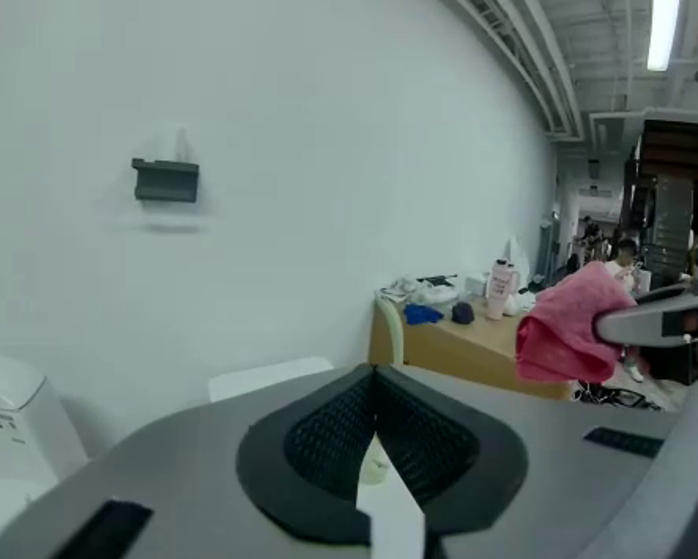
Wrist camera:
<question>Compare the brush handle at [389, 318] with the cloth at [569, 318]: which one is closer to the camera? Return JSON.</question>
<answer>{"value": "cloth"}</answer>
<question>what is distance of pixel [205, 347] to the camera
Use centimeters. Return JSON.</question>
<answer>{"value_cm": 67.8}</answer>
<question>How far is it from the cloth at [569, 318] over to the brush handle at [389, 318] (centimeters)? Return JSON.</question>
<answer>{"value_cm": 83.7}</answer>
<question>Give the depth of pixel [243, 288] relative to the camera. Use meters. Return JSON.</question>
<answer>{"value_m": 0.712}</answer>
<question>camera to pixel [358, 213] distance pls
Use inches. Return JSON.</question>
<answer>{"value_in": 34.5}</answer>
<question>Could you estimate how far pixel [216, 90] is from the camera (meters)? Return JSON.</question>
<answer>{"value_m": 0.499}</answer>
